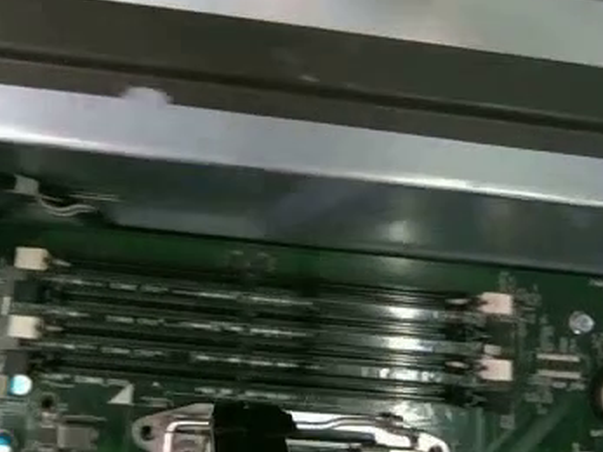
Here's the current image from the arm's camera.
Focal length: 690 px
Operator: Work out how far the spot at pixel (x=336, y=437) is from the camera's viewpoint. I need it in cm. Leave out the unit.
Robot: 23.0
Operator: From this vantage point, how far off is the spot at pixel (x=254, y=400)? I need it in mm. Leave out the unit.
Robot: 227
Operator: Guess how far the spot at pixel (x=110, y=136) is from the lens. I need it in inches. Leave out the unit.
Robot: 3.1
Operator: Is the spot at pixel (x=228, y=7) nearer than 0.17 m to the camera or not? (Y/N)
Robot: N
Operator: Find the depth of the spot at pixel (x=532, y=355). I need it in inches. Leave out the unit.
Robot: 10.0
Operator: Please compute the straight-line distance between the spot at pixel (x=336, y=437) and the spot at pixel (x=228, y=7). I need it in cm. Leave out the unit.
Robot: 16.4
